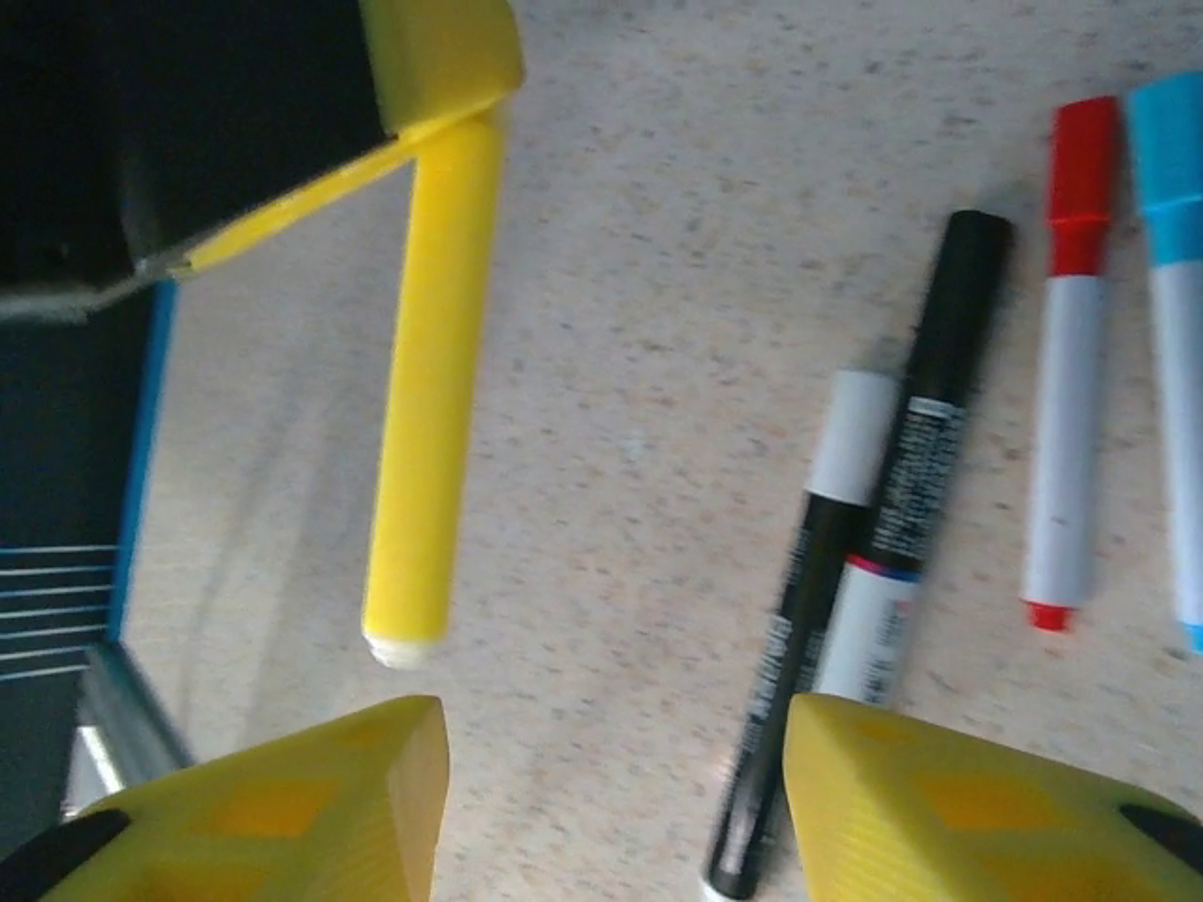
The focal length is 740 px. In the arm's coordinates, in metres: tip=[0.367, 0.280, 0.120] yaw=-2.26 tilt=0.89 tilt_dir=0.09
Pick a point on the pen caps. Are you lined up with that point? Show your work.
Pen caps: pixel (1083, 158)
Spot straight below the gripper: (898, 652)
Gap right in the picture ~ 0.046 m
Gap up in the picture ~ 0.100 m
Picture right, in the arm's axes = (cos(yaw), sin(yaw)) = (cos(-2.26), sin(-2.26)) = (-0.636, -0.772)
Picture up, in the arm's axes = (-sin(yaw), cos(yaw)) = (0.772, -0.636)
Move = gap right * picture right + gap up * picture up = 0.046 * (-0.636, -0.772) + 0.100 * (0.772, -0.636) = (0.048, -0.099) m
Goal = tip + move = (0.367, 0.280) + (0.048, -0.099) = (0.415, 0.181) m
Length of the move = sqrt(0.048**2 + (-0.099)**2) = 0.110 m
Lined up (within 0.02 m)? 0.110 >= 0.02, so no
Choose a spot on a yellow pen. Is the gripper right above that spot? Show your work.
Yellow pen: pixel (437, 376)
Spot straight below the gripper: (898, 652)
Gap right in the picture ~ -0.044 m
Gap up in the picture ~ 0.055 m
Picture right, in the arm's axes = (cos(yaw), sin(yaw)) = (cos(-2.26), sin(-2.26)) = (-0.636, -0.772)
Picture up, in the arm's axes = (-sin(yaw), cos(yaw)) = (0.772, -0.636)
Move = gap right * picture right + gap up * picture up = -0.044 * (-0.636, -0.772) + 0.055 * (0.772, -0.636) = (0.070, -0.001) m
Goal = tip + move = (0.367, 0.280) + (0.070, -0.001) = (0.437, 0.279) m
Length of the move = sqrt(0.070**2 + (-0.001)**2) = 0.070 m
Lined up (within 0.02 m)? 0.070 >= 0.02, so no
